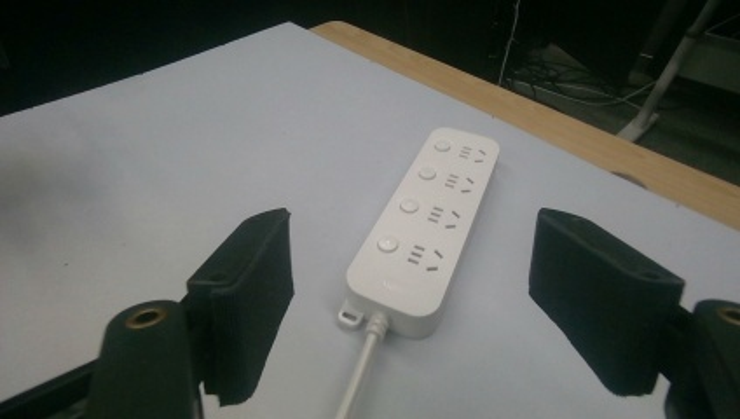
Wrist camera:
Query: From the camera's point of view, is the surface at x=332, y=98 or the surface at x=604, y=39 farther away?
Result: The surface at x=604, y=39
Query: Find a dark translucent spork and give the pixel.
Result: Not in the image
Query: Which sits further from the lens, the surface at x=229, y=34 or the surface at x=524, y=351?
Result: The surface at x=229, y=34
